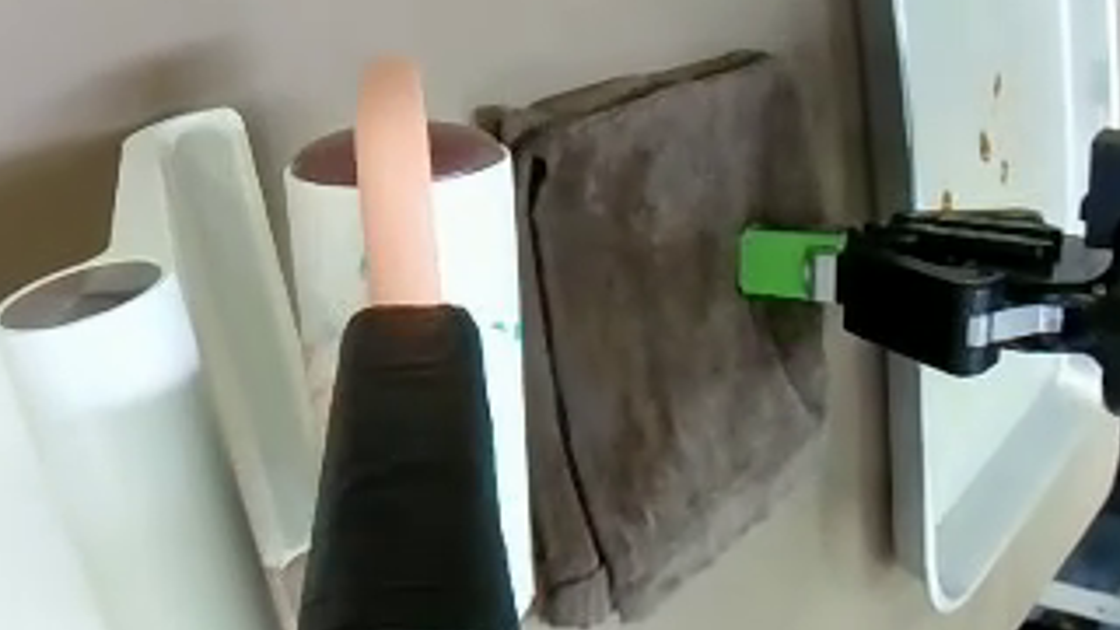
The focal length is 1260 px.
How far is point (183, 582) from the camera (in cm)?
17.4
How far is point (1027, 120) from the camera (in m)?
0.62
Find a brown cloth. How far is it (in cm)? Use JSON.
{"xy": [673, 386], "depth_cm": 39.5}
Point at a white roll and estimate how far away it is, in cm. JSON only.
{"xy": [99, 341], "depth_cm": 15.6}
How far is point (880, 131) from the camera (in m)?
0.48
